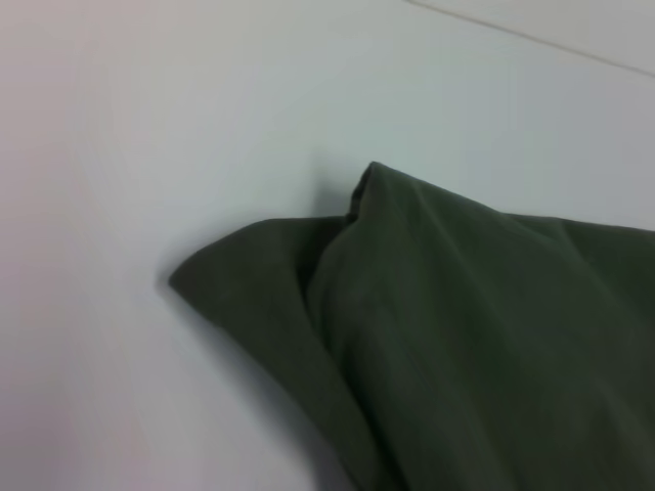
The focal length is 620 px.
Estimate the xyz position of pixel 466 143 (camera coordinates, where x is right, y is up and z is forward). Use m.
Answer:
(0.068, 0.050, 0.293)

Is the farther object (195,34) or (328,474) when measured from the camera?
(195,34)

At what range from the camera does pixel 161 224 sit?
0.702ft

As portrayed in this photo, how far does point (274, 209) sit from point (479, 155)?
0.113 meters

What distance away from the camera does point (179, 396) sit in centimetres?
19.2

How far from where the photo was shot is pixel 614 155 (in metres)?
0.336

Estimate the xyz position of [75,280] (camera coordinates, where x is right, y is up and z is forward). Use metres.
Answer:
(-0.076, -0.010, 0.195)

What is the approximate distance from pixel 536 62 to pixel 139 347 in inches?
10.47

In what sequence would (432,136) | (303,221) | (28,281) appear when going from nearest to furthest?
1. (28,281)
2. (303,221)
3. (432,136)

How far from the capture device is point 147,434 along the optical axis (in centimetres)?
18.4

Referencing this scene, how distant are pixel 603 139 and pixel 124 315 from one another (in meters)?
0.268

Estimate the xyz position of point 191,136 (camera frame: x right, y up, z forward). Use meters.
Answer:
(-0.048, 0.043, 0.234)

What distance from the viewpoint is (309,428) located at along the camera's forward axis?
205mm

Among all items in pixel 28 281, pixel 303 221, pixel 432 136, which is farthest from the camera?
pixel 432 136

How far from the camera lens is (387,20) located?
1.016 ft

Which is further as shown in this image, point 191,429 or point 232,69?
point 232,69

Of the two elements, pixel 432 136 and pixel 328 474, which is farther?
pixel 432 136

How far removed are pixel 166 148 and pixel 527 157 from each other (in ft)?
0.580

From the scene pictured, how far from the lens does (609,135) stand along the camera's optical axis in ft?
1.124

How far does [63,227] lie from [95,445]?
6.9 cm

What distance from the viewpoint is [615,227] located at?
31.1 centimetres

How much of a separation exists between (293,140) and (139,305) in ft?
0.309

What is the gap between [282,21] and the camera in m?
0.280
